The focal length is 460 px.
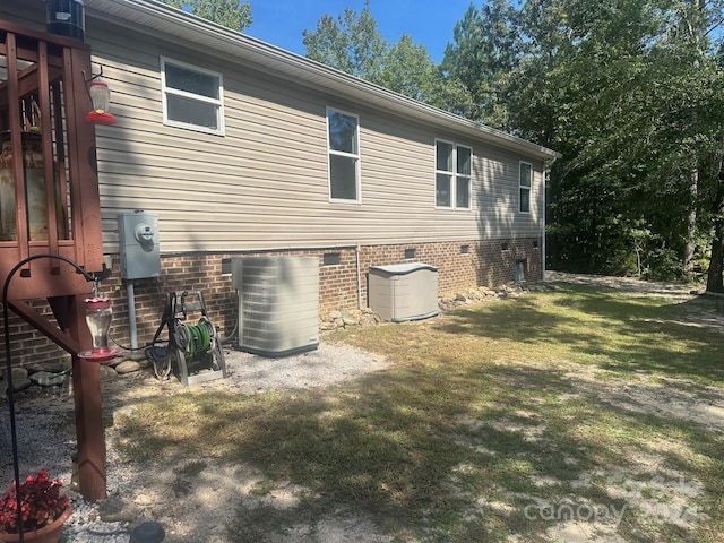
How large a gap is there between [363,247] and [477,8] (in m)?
26.2

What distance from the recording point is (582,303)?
35.0ft

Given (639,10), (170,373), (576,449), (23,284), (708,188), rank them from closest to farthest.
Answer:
(23,284)
(576,449)
(170,373)
(708,188)
(639,10)

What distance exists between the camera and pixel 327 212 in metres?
7.85

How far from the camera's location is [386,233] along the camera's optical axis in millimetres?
9141

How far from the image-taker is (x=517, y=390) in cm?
452

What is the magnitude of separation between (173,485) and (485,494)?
1.84 meters

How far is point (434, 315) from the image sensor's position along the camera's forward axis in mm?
8859

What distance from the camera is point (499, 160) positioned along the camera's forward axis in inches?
496

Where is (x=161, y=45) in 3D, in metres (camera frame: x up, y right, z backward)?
(2.67, -2.38, -5.47)

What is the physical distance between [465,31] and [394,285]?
90.1 feet

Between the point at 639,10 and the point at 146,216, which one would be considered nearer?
the point at 146,216

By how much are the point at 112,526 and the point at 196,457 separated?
31.1 inches

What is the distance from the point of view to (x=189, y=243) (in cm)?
584

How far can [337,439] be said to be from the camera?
11.1 feet

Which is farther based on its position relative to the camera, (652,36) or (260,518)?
(652,36)

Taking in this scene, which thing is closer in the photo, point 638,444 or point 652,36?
point 638,444

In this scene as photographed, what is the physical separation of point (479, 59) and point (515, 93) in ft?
15.6

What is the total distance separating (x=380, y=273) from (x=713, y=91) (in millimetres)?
8601

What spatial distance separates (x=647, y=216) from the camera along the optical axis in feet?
51.4

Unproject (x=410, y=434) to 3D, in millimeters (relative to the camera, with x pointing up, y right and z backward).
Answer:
(-1225, 360, -3467)

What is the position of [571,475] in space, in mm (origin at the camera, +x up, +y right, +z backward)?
(-1274, 1310, -2887)

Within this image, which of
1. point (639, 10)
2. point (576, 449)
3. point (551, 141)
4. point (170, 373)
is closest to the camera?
point (576, 449)
